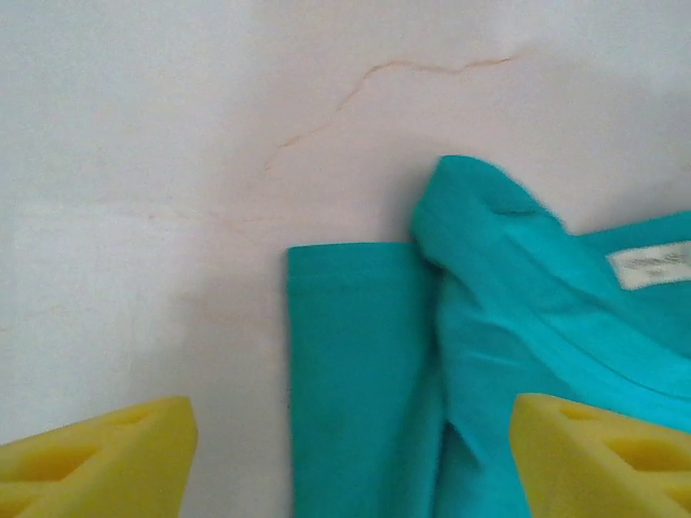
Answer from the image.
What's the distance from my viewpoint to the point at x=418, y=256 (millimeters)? 163
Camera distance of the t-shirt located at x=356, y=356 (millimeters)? 155
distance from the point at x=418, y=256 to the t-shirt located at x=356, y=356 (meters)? 0.044
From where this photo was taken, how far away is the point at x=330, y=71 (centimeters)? 16.6
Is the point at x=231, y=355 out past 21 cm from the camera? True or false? false
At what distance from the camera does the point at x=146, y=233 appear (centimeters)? 14.1
